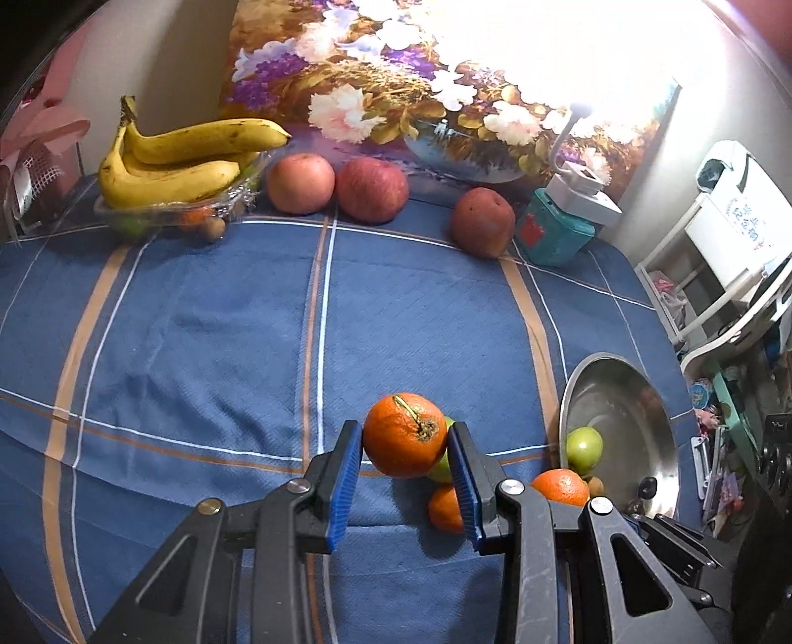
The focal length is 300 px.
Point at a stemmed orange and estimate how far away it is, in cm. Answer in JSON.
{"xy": [405, 435], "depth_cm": 11.1}
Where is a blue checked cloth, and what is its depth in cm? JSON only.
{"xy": [197, 322], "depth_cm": 19.8}
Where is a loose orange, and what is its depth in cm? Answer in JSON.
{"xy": [445, 508], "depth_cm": 16.6}
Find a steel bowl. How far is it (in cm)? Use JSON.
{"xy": [638, 387], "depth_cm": 28.3}
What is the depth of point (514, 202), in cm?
37.0
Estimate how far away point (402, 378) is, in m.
0.227
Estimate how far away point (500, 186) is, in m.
0.350
